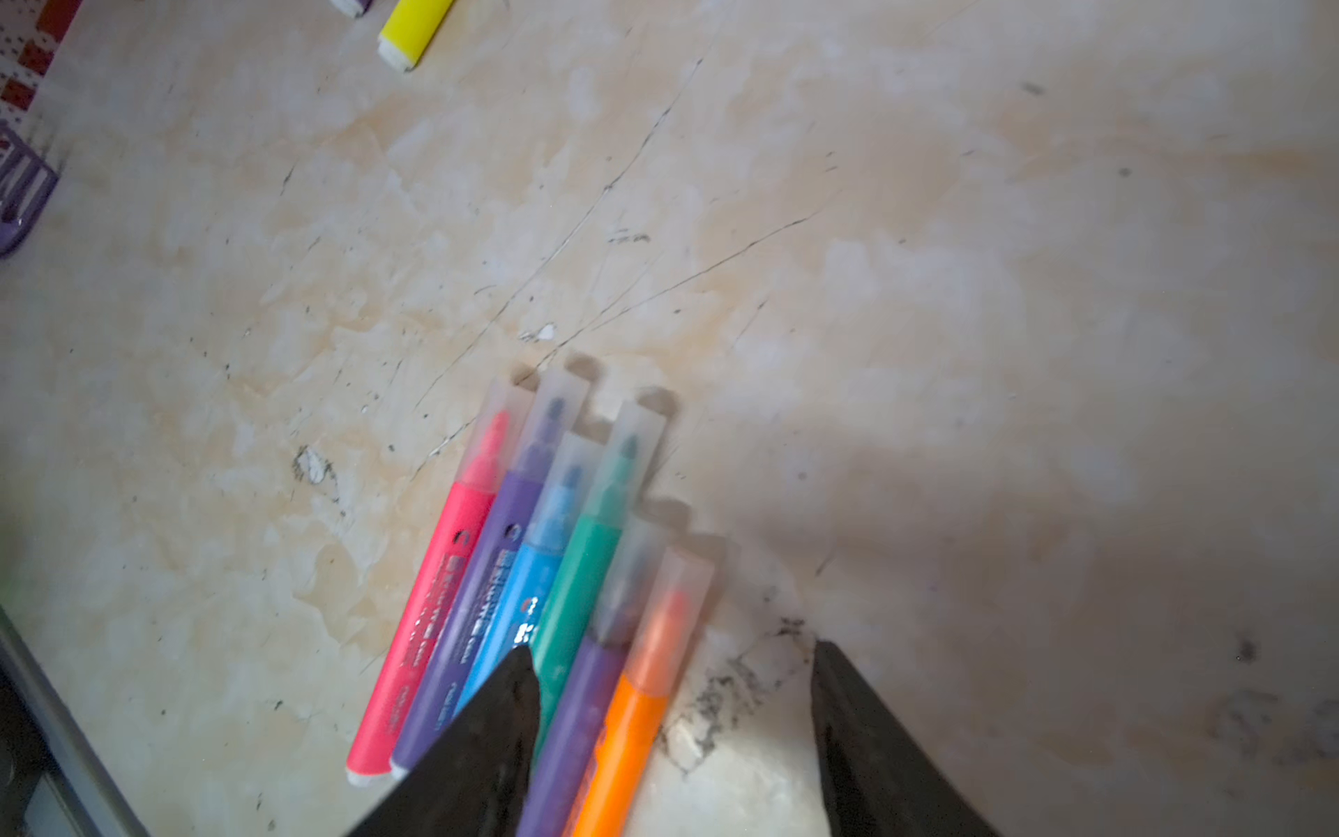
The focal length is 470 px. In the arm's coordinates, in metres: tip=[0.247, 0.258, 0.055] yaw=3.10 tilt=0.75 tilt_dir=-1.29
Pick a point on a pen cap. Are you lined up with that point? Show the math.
Pen cap: pixel (681, 585)
Where the gripper would land, going straight down: (721, 633)
Gap right in the image ≈ -0.012 m
Gap up in the image ≈ 0.013 m
Image right, in the arm's axes = (cos(yaw), sin(yaw)) = (cos(3.10), sin(3.10)) = (-0.999, 0.042)
Image up, in the arm's axes = (-sin(yaw), cos(yaw)) = (-0.042, -0.999)
Move = gap right × image right + gap up × image up = -0.012 × (-0.999, 0.042) + 0.013 × (-0.042, -0.999) = (0.011, -0.013) m
Target = tip + move = (0.247, 0.258) + (0.011, -0.013) = (0.258, 0.245) m
Length of the move = √(0.011² + (-0.013)²) = 0.017 m
Lined up (within 0.02 m)? 0.017 < 0.02, so yes
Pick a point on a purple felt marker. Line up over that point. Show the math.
Purple felt marker: pixel (560, 396)
Where the gripper would land, going straight down: (721, 633)
Gap right in the image ≈ -0.053 m
Gap up in the image ≈ 0.069 m
Image right, in the arm's axes = (cos(yaw), sin(yaw)) = (cos(3.10), sin(3.10)) = (-0.999, 0.042)
Image up, in the arm's axes = (-sin(yaw), cos(yaw)) = (-0.042, -0.999)
Move = gap right × image right + gap up × image up = -0.053 × (-0.999, 0.042) + 0.069 × (-0.042, -0.999) = (0.050, -0.071) m
Target = tip + move = (0.247, 0.258) + (0.050, -0.071) = (0.297, 0.187) m
Length of the move = √(0.050² + (-0.071)²) = 0.087 m
Lined up before the move (within 0.02 m)? 0.087 ≥ 0.02, so no
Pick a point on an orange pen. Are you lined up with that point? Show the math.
Orange pen: pixel (644, 692)
Where the gripper would land, going straight down: (721, 633)
Gap right in the image ≈ -0.021 m
Gap up in the image ≈ -0.014 m
Image right, in the arm's axes = (cos(yaw), sin(yaw)) = (cos(3.10), sin(3.10)) = (-0.999, 0.042)
Image up, in the arm's axes = (-sin(yaw), cos(yaw)) = (-0.042, -0.999)
Move = gap right × image right + gap up × image up = -0.021 × (-0.999, 0.042) + (-0.014) × (-0.042, -0.999) = (0.022, 0.013) m
Target = tip + move = (0.247, 0.258) + (0.022, 0.013) = (0.269, 0.271) m
Length of the move = √(0.022² + 0.013²) = 0.026 m
Lined up (within 0.02 m)? 0.026 ≥ 0.02, so no
